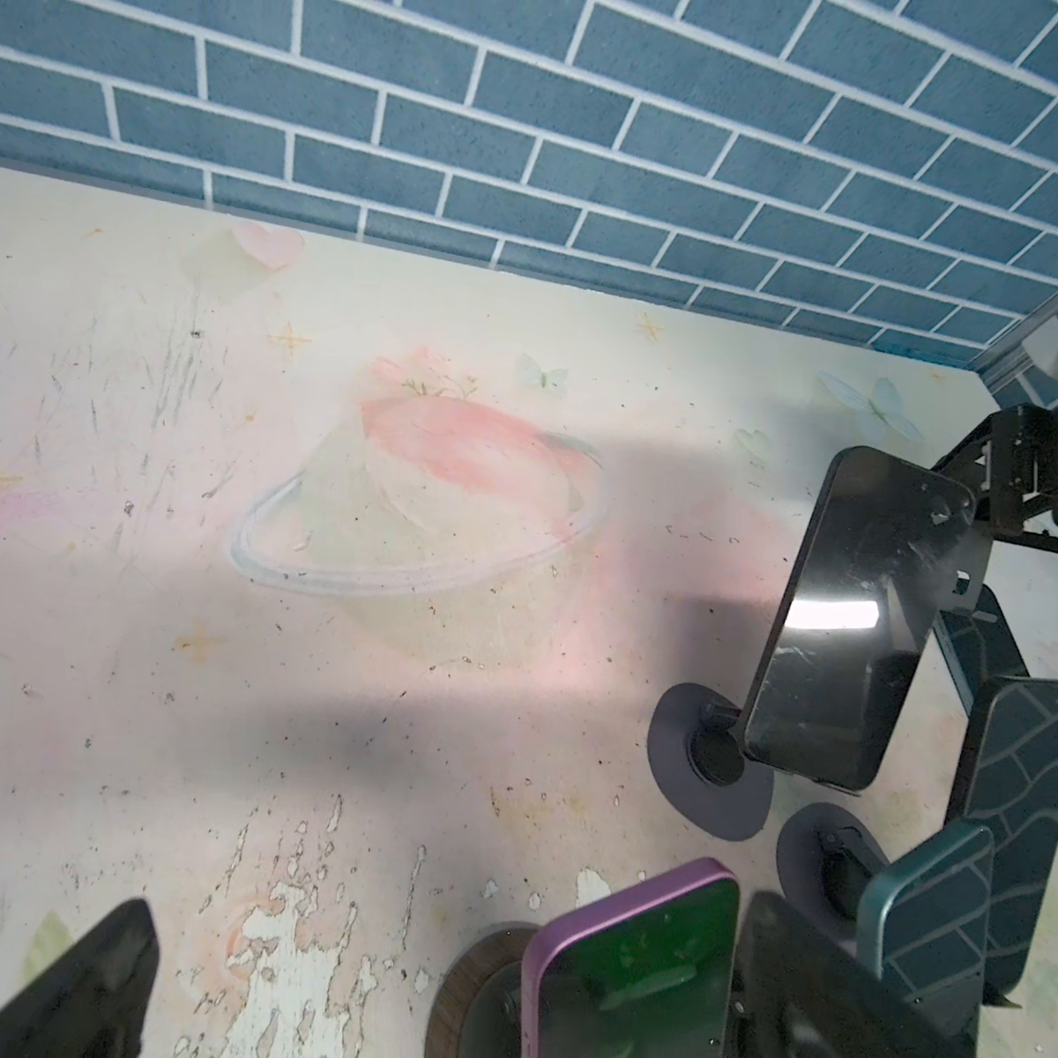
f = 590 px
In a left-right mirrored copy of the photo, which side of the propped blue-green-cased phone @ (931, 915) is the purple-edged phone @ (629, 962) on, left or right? right
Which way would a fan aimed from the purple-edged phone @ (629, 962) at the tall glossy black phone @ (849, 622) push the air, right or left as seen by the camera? right
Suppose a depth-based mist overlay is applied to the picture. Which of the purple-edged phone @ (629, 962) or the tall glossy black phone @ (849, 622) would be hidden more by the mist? the tall glossy black phone
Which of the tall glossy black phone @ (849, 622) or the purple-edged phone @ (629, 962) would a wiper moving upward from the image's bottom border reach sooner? the purple-edged phone
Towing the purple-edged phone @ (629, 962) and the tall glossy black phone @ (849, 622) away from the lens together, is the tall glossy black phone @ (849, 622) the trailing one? no
